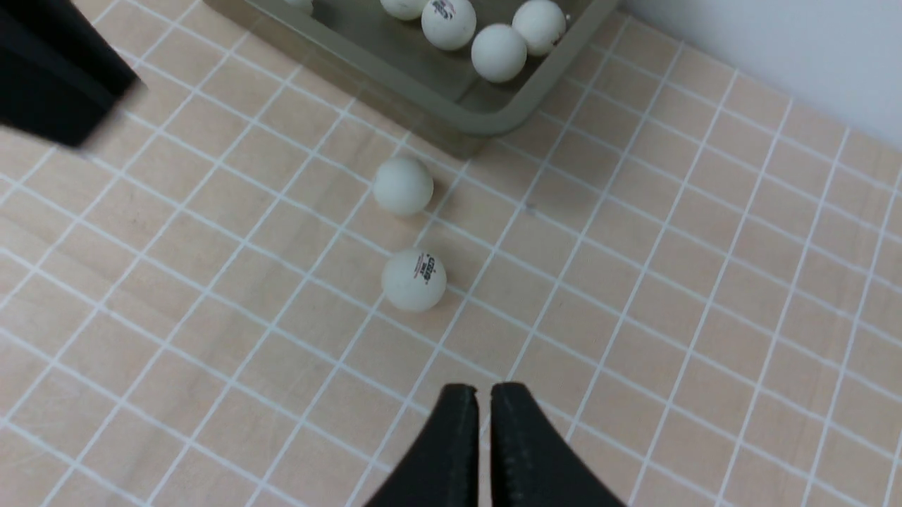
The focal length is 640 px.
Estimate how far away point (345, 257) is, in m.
0.416
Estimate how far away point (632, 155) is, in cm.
47.1
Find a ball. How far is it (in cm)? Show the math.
Pixel: (414, 277)
Opposite edges: (381, 280), (446, 280)
Apparent size = 446 − 381 = 65 px
True size ≈ 4.0 cm
Depth = focal length × true size ÷ apparent size = 640 × 4.0 ÷ 65 = 39.4 cm
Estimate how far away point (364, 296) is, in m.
0.408
